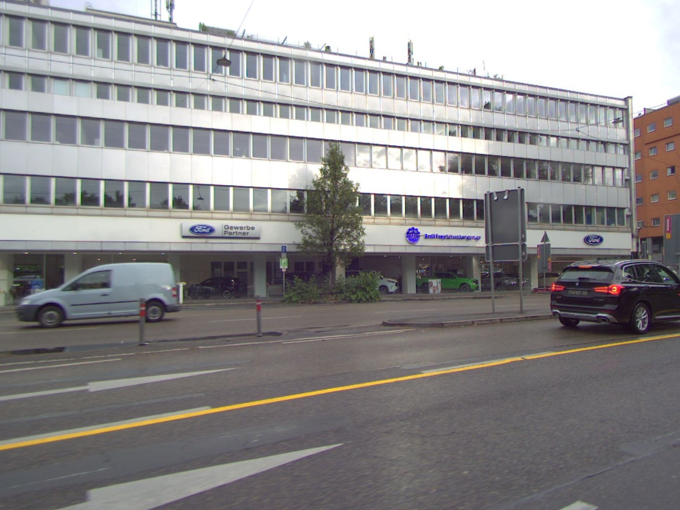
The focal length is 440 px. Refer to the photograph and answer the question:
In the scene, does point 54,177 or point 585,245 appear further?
point 585,245

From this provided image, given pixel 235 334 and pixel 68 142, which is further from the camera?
pixel 68 142

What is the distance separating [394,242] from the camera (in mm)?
32366

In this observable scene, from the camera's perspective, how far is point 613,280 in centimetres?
956

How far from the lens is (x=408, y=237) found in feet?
107

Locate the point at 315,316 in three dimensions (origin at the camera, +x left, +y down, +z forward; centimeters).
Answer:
(76, 183, 1371)

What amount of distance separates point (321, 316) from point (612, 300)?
7.67 meters

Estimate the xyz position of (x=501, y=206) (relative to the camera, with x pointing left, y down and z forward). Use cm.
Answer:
(-503, -144, 1381)

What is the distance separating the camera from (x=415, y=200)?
33231 mm

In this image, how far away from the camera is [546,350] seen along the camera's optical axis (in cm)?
755

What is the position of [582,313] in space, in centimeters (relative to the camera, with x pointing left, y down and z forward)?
(-539, 125, 982)

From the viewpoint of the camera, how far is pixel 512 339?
879cm

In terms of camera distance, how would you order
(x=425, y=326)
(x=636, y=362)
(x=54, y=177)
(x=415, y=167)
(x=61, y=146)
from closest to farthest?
(x=636, y=362)
(x=425, y=326)
(x=61, y=146)
(x=54, y=177)
(x=415, y=167)

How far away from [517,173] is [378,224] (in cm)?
1360

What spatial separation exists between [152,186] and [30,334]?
66.6 ft

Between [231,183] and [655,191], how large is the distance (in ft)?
252

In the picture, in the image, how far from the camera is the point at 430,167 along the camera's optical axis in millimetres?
33760

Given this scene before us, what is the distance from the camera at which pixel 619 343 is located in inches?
325

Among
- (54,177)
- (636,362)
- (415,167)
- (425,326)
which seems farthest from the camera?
(415,167)

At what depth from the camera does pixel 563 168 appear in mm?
41282

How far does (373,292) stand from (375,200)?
10233mm

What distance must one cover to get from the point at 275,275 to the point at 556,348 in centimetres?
3207

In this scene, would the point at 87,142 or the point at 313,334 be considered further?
the point at 87,142
